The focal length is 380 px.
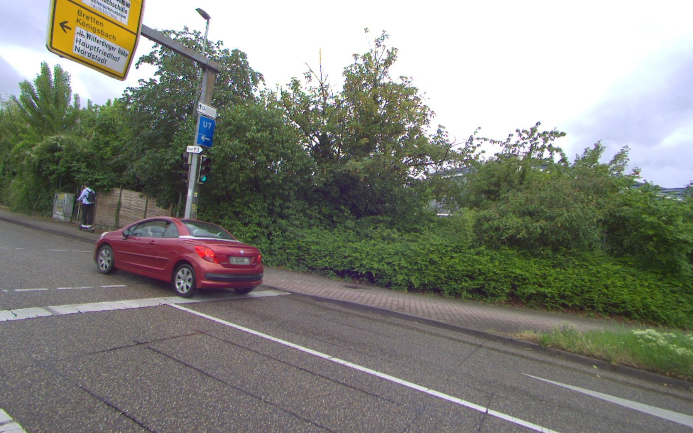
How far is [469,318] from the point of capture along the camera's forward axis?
832 centimetres

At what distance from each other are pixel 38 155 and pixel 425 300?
1855cm

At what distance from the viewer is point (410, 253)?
11.9 m

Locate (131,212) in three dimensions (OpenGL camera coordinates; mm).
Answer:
(-9520, 173, -16959)

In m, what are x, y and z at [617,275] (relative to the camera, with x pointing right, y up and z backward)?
(8.06, -1.69, -11.17)

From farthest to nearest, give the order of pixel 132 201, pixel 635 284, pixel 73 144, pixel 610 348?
1. pixel 73 144
2. pixel 132 201
3. pixel 635 284
4. pixel 610 348

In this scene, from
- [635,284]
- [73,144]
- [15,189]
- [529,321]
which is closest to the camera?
[529,321]

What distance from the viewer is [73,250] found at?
11.3 metres

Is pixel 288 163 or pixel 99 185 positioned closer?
pixel 288 163

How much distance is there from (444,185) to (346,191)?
5.27 m

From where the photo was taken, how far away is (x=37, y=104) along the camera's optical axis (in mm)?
20382

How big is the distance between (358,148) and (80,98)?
17.4 metres

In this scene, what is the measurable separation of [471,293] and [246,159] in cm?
812

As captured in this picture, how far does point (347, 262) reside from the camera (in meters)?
12.1

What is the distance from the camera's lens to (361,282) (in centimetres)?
1223

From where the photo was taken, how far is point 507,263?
11.5 metres

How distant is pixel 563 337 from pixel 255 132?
30.9 feet

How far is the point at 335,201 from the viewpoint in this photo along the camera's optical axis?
14.5 meters

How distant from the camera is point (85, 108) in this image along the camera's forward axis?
71.0 ft

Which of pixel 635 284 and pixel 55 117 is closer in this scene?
pixel 635 284

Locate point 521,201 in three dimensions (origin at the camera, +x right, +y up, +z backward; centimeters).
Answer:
(561, 45, -1214)

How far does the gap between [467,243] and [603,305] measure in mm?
4292

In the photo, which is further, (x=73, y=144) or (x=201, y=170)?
(x=73, y=144)
